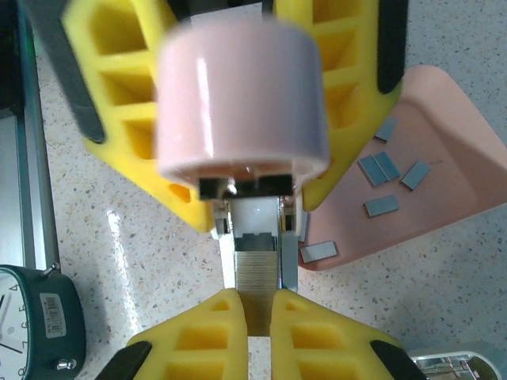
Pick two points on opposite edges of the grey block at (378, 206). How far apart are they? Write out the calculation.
True size ≈ 2.7 cm
Endpoints: (366, 210), (398, 201)
Size in pixels = √((398 − 366)² + (210 − 201)²) = 33 px
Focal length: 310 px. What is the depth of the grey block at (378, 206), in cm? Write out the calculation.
Distance = focal length × true size / size in pixels = 310 × 2.7 / 33 = 25.4 cm
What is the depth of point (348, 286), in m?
0.238
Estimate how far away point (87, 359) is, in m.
0.228
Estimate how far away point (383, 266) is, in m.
0.241
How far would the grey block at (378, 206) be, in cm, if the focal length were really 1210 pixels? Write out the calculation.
Distance = focal length × true size / size in pixels = 1210 × 2.7 / 33 = 99.0 cm
